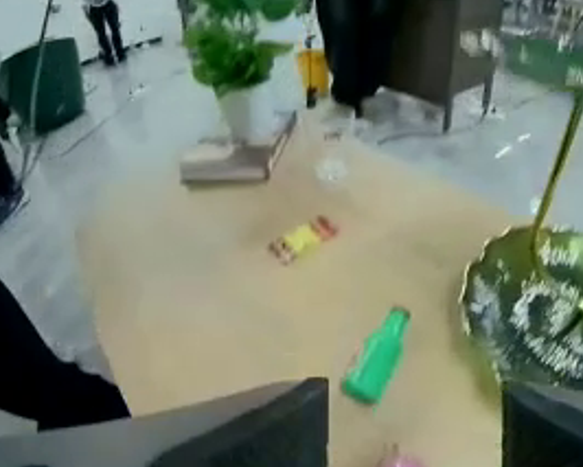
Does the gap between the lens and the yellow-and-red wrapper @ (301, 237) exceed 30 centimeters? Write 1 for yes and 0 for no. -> 1
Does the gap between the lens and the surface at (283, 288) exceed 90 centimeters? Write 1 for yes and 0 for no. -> 0
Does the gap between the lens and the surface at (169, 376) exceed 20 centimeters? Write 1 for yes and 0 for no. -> 1
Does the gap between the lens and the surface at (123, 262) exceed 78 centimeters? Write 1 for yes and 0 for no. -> 0
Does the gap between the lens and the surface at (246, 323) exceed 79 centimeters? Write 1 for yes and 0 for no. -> 0
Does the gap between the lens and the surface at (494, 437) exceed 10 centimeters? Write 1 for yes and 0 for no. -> 1
